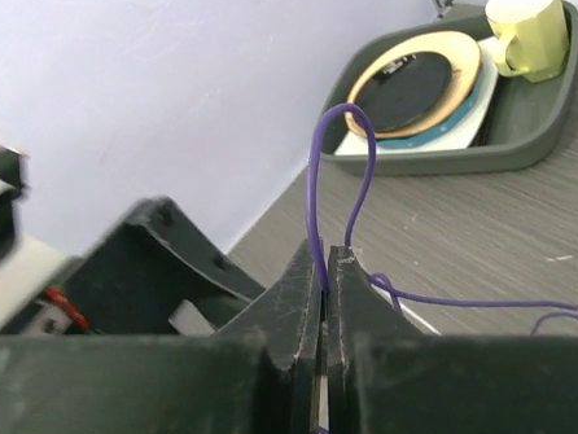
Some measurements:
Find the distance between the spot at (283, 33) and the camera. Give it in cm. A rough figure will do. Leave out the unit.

78

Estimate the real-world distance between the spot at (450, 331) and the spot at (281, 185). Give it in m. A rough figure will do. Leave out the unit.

0.44

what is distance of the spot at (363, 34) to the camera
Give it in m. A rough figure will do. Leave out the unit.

0.85

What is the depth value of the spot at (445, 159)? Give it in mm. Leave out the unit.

599

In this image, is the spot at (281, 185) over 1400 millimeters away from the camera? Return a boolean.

False

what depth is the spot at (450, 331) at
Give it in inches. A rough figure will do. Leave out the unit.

20

